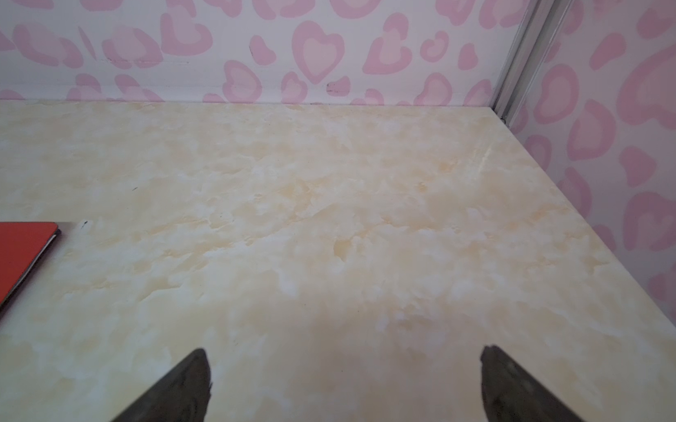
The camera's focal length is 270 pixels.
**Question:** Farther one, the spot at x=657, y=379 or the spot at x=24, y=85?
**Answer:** The spot at x=24, y=85

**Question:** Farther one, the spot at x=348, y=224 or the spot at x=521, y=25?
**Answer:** The spot at x=521, y=25

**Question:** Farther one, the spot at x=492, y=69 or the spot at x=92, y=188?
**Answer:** The spot at x=492, y=69

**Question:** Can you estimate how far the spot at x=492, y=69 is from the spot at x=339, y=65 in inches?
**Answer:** ~9 in

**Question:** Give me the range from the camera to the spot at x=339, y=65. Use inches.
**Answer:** ~15 in

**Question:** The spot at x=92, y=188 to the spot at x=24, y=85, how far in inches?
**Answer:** ~11 in

